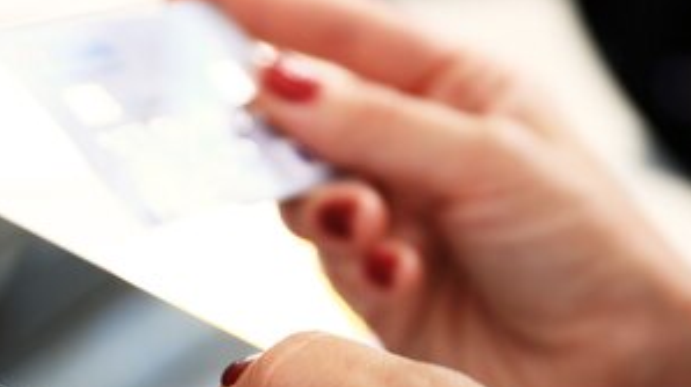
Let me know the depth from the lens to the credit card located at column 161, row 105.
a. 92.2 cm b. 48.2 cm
b.
